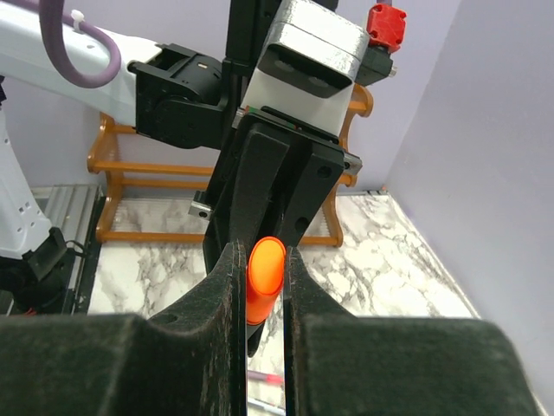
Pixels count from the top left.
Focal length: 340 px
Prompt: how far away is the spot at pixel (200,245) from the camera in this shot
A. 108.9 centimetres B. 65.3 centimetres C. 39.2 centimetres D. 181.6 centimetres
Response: B.

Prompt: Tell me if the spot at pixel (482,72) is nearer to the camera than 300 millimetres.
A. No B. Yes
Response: A.

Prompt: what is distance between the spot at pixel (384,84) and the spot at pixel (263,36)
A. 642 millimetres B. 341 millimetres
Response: A.

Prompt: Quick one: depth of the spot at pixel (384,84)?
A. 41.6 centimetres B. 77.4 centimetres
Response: B.

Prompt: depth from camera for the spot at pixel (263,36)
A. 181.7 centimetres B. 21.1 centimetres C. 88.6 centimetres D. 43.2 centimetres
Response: B.

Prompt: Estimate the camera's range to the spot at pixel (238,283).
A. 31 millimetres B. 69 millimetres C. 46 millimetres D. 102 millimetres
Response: D.

